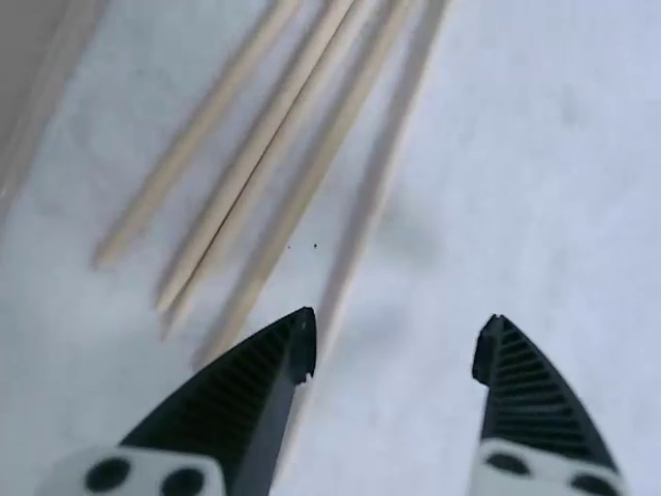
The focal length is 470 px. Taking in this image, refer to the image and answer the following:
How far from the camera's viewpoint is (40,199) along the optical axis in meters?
0.150

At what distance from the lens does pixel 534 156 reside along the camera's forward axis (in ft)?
0.502

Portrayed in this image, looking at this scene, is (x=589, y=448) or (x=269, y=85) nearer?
(x=589, y=448)

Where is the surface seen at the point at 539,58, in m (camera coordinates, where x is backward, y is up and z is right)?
(-0.144, 0.056, 0.066)

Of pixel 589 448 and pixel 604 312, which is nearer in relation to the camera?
pixel 589 448

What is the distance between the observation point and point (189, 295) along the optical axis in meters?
0.160

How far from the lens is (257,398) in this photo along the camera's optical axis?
0.095 meters

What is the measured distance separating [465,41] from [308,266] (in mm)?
86

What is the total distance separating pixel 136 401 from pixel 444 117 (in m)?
0.143

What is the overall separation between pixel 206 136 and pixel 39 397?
0.349 feet

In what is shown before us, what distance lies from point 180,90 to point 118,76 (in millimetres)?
19

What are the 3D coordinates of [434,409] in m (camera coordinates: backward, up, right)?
(-0.171, -0.061, 0.040)

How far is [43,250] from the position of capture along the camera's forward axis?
0.499ft

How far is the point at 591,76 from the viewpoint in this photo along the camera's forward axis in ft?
0.476

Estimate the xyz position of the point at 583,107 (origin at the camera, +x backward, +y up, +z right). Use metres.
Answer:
(-0.148, 0.042, 0.081)

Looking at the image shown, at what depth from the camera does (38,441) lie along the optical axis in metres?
0.165

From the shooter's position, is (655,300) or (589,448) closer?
(589,448)

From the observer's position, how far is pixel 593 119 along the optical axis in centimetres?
14.9

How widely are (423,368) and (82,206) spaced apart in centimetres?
12.8

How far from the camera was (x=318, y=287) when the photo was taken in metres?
0.161

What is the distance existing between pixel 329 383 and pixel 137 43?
127mm
